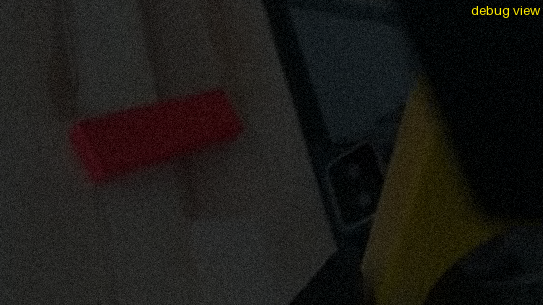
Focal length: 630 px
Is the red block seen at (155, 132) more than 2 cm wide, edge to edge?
Yes

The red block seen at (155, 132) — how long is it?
9.2 cm

